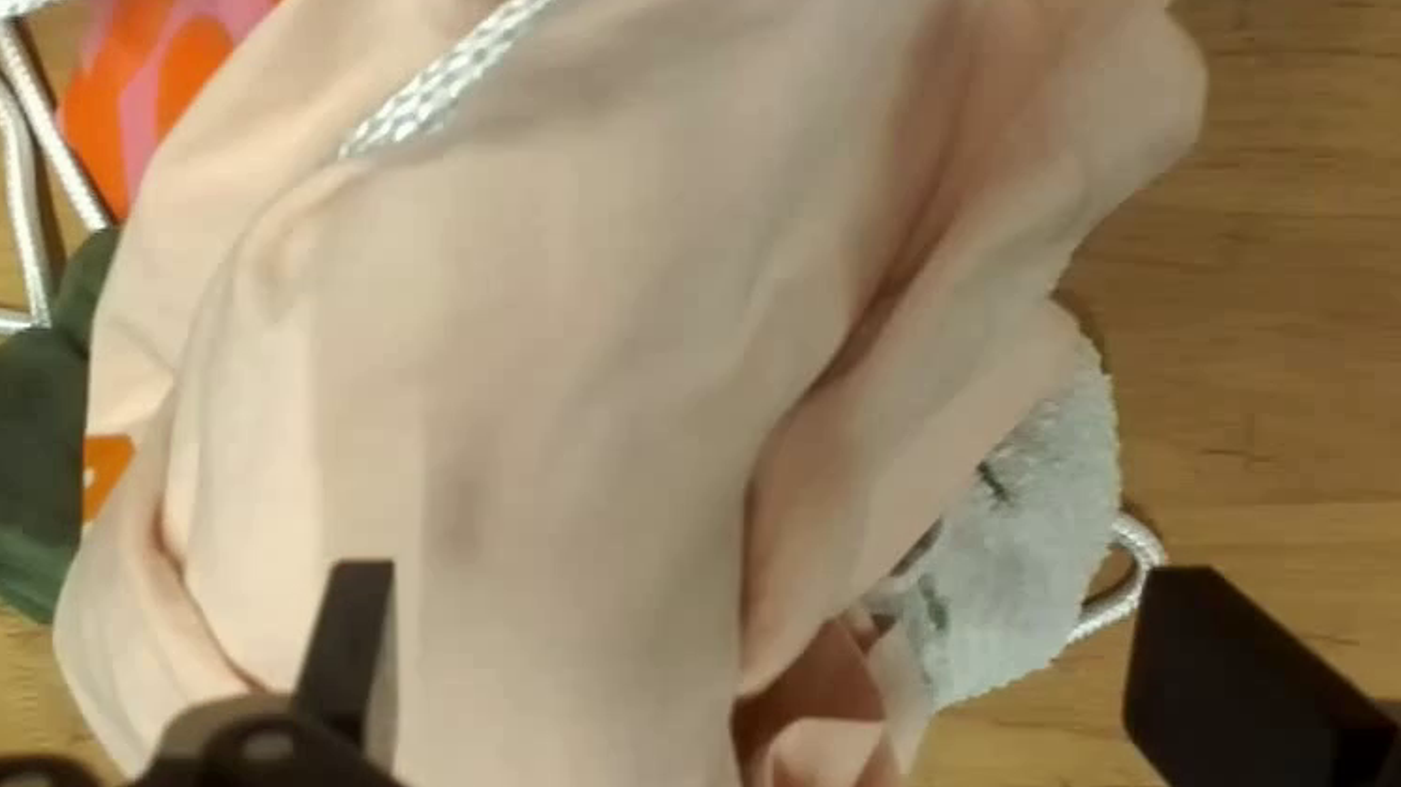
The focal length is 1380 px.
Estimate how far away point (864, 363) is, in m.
0.216
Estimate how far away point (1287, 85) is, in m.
0.283
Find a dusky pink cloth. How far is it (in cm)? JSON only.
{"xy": [607, 354], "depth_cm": 19.4}
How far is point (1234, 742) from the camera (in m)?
0.138
